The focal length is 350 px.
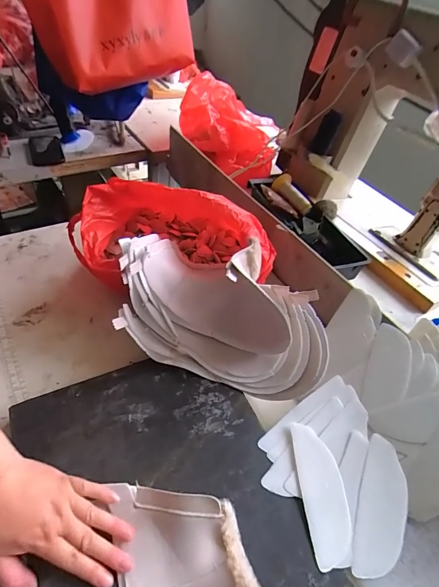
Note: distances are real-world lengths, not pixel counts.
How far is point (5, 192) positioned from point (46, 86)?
1302 mm

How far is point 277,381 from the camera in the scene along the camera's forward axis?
19.62 inches

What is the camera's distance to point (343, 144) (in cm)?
82.0

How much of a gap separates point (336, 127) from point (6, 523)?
89.7cm

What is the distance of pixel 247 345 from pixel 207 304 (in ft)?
0.293

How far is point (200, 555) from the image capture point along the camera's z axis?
360 mm

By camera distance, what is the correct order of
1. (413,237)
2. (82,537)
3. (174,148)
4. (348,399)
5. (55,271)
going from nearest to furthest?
1. (82,537)
2. (348,399)
3. (55,271)
4. (413,237)
5. (174,148)

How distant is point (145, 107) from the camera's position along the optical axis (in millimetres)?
1298

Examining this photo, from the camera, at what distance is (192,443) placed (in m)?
0.453

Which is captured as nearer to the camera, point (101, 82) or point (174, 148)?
point (101, 82)

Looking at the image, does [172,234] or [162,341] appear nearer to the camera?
[162,341]

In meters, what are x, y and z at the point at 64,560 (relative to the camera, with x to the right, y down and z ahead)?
(-0.151, 0.259, 0.335)

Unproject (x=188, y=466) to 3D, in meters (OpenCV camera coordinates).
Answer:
(-0.039, 0.216, 0.432)

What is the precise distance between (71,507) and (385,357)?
0.441 metres

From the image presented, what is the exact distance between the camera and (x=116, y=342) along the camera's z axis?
568 mm

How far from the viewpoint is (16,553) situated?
1.062ft

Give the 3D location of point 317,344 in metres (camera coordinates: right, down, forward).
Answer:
(0.142, 0.075, 0.503)

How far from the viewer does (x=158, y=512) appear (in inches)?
14.95

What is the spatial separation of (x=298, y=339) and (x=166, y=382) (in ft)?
0.674

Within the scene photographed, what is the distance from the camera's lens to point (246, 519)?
15.81 inches

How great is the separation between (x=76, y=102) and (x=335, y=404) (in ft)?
3.302

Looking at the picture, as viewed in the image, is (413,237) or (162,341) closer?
(162,341)

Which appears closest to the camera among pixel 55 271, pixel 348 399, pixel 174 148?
pixel 348 399
